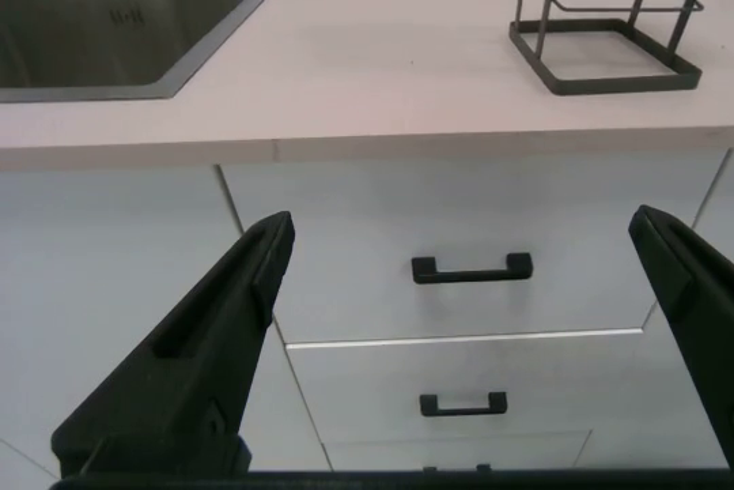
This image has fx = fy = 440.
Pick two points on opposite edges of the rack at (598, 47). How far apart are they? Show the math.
True size ≈ 12.8 cm
Opposite edges: (517, 47), (677, 47)
Size in pixels = 677 - 517 = 160 px
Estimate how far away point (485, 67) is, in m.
0.350
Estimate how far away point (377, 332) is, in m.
0.431
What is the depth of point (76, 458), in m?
0.063
